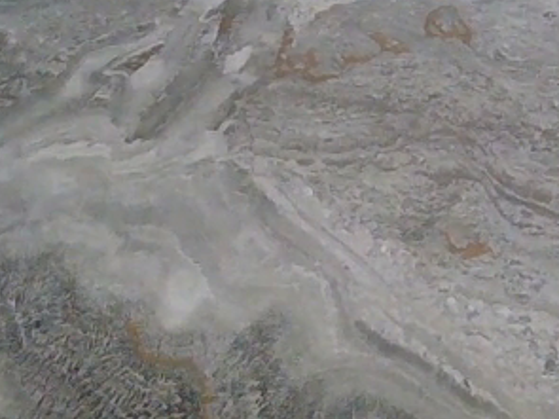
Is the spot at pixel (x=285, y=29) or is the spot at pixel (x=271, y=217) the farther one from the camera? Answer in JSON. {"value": "spot at pixel (x=285, y=29)"}
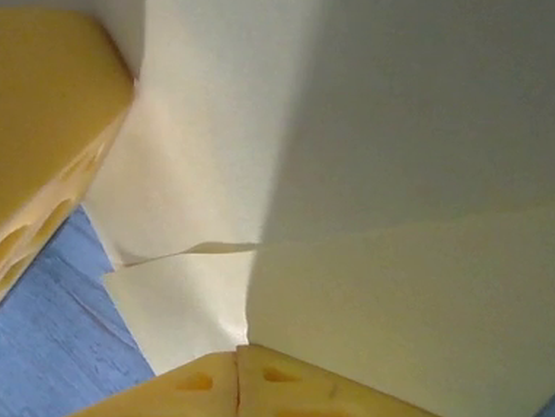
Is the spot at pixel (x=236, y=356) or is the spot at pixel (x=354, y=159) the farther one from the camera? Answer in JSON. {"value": "spot at pixel (x=236, y=356)"}
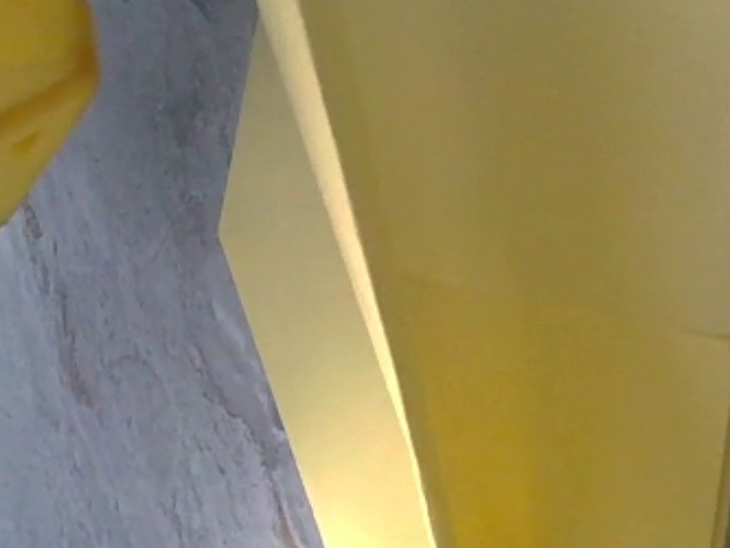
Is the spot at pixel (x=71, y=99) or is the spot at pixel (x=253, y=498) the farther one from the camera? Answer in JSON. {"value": "spot at pixel (x=253, y=498)"}
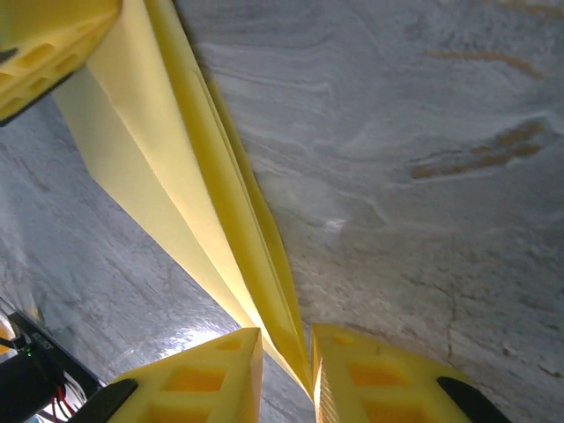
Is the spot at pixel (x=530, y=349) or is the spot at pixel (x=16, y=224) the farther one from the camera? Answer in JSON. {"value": "spot at pixel (x=16, y=224)"}
